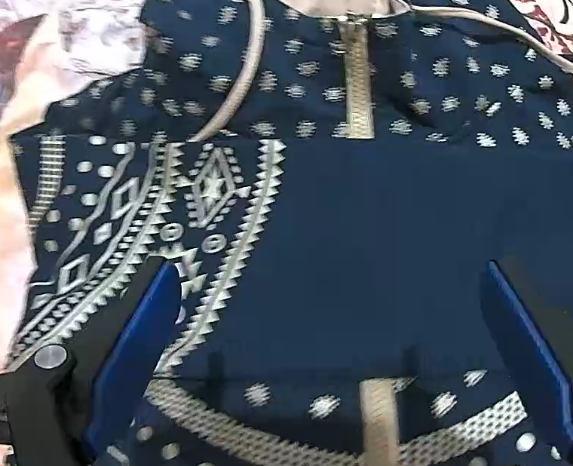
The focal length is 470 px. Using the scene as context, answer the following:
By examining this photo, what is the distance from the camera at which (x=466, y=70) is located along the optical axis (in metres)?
0.26

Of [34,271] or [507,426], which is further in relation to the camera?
[34,271]

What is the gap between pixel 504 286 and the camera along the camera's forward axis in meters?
0.10

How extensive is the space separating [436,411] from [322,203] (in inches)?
5.07

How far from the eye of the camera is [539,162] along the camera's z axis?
0.25 metres

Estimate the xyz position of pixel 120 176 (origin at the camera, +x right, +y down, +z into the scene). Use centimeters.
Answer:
(-10.7, -3.2, 28.2)

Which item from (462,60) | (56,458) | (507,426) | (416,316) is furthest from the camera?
(462,60)

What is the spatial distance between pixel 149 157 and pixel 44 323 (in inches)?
4.91

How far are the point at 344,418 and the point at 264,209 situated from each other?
0.407 feet

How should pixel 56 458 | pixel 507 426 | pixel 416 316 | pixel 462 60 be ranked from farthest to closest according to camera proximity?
1. pixel 462 60
2. pixel 416 316
3. pixel 507 426
4. pixel 56 458

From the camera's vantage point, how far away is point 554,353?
0.243 feet

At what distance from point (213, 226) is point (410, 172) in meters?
0.12

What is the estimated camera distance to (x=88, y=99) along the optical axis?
285mm

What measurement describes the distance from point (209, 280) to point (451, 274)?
13.1 centimetres

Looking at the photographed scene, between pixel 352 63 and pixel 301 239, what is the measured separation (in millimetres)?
108

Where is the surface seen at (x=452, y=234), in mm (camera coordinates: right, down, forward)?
(90, 3, 243)

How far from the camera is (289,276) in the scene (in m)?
0.25

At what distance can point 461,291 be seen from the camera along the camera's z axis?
0.754ft

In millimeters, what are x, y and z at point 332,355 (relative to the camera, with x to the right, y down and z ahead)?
(22, 62, 225)

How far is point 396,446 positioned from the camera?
19.4cm

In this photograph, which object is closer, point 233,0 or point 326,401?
point 326,401

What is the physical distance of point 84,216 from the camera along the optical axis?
27.4 centimetres

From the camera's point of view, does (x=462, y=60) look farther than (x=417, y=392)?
Yes
